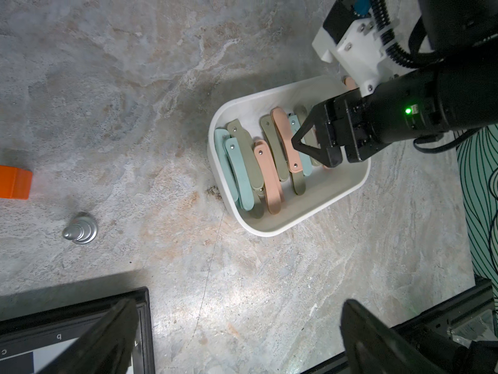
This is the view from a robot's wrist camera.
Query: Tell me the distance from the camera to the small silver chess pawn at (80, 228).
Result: 21.3 cm
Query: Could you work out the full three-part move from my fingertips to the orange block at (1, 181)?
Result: left 22.2 cm, up 0.7 cm, forward 11.8 cm
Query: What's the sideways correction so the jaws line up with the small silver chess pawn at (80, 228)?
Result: left 15.9 cm
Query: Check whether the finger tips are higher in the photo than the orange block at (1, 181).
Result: no
